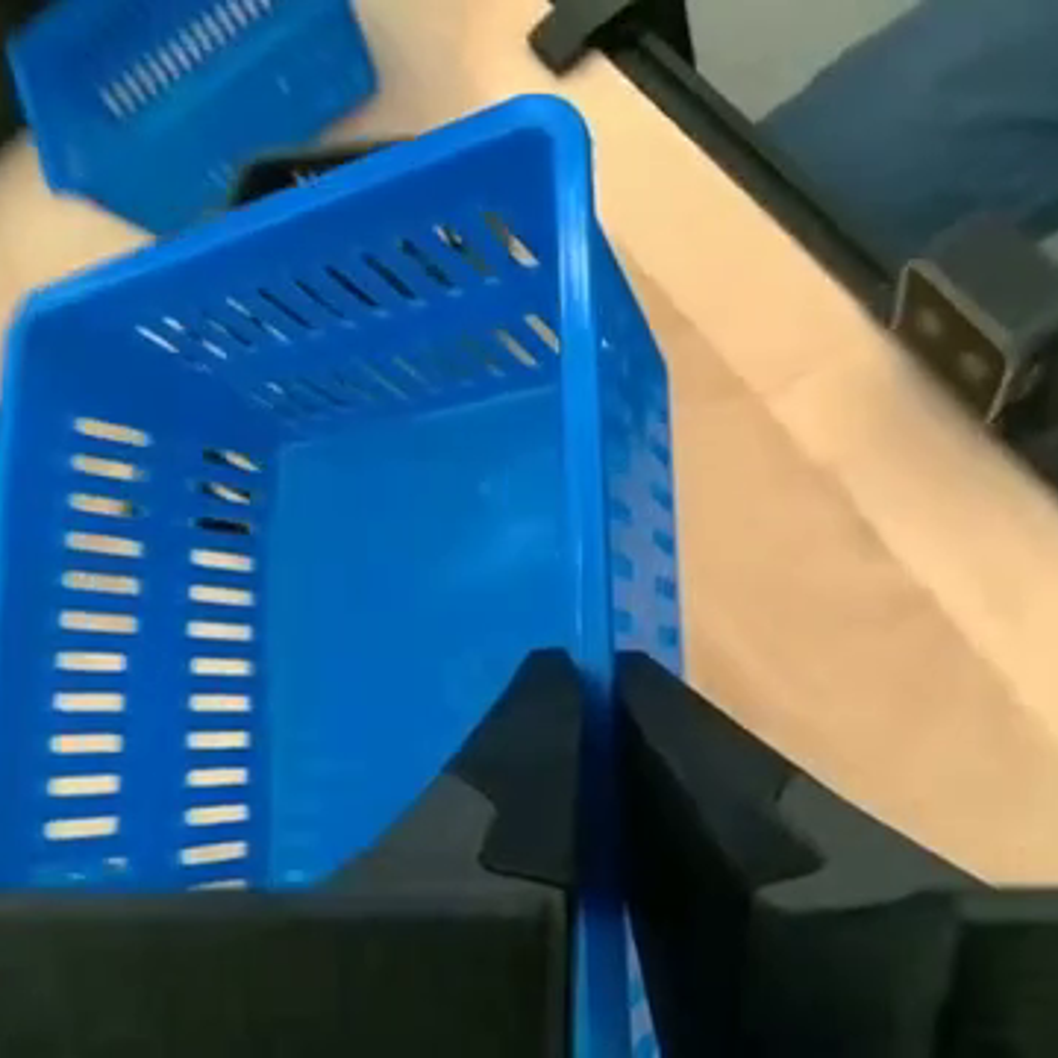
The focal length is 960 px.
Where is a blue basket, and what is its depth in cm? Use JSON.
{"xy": [198, 98], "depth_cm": 38.4}
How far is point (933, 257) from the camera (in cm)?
25.8
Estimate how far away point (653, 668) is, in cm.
10.1
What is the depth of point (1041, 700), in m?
0.262
